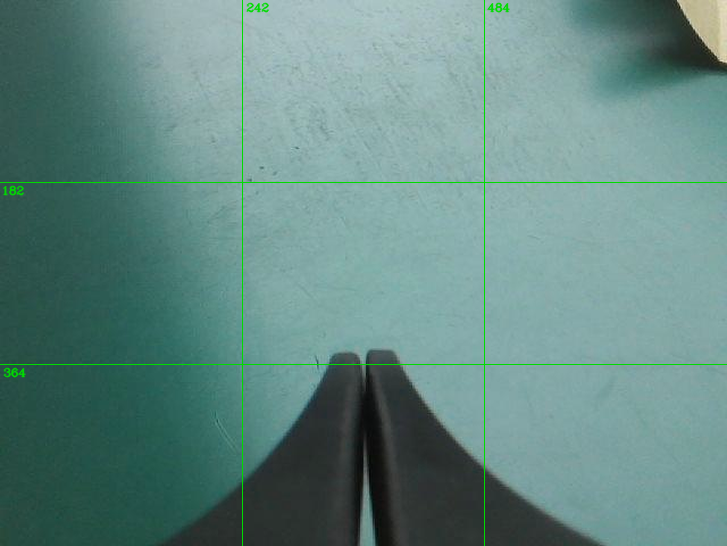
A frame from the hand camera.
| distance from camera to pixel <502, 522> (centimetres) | 6.1 |
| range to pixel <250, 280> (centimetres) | 30.9 |
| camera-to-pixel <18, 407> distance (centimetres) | 26.2 |
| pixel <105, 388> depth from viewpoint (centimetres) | 26.9 |
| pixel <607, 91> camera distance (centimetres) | 41.5 |
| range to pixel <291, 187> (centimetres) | 35.2 |
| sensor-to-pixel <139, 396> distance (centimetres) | 26.7 |
